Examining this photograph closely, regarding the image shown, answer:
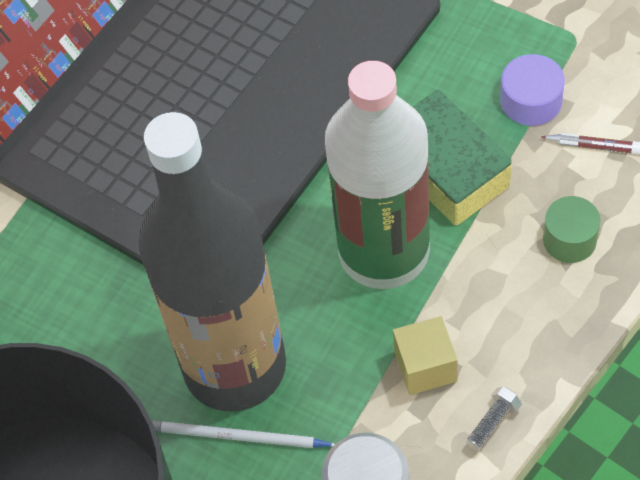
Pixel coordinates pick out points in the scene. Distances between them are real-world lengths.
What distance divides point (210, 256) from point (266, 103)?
1.030ft

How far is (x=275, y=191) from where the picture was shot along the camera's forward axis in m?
1.187

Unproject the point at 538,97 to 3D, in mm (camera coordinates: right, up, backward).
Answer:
(167, 109, -1191)

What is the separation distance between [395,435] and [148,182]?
0.278 metres

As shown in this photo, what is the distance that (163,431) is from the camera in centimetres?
110.4

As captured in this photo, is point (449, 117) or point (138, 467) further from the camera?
point (449, 117)

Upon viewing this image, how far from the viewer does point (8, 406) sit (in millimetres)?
1090

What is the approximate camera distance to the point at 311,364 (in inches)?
44.37

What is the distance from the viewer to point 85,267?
1.180 meters

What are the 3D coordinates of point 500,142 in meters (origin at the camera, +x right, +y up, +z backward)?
(0.140, 0.076, -1.209)

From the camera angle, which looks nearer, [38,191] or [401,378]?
[401,378]

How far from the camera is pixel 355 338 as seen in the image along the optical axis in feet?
3.723

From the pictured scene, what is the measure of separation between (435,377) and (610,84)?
0.296 metres

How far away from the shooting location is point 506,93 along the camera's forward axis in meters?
1.197

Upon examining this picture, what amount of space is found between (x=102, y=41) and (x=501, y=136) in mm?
333

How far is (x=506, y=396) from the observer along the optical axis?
3.560 feet

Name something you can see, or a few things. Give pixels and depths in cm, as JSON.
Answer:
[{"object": "bottle", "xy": [209, 275], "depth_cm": 94.6}, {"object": "block", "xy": [425, 355], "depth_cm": 108.4}]
